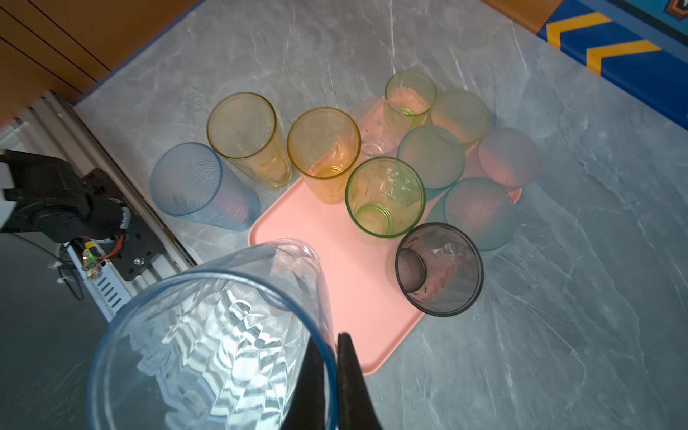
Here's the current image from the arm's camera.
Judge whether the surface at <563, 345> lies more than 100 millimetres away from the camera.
Yep
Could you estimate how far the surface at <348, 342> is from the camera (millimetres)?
89 millimetres
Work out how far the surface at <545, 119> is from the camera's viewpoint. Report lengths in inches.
16.6 inches
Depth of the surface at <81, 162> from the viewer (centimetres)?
43.8 centimetres
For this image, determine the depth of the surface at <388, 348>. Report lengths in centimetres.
33.9 centimetres
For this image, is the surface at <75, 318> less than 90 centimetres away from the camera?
Yep
